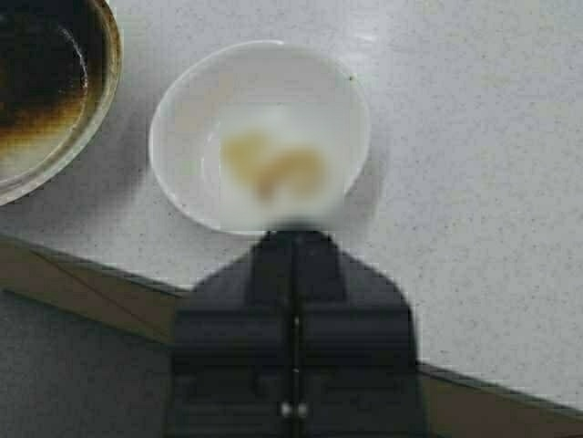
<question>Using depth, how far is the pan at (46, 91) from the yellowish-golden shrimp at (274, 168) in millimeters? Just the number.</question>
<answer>181</answer>
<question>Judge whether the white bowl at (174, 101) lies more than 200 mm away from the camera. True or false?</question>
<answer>True</answer>
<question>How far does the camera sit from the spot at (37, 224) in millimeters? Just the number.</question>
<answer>404</answer>
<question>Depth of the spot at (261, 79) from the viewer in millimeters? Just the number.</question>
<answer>408</answer>
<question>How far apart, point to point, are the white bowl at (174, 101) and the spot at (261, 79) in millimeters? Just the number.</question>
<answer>62</answer>
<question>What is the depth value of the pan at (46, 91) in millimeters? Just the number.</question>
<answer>424</answer>
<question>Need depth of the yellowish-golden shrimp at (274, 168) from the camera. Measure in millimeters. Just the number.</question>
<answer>394</answer>
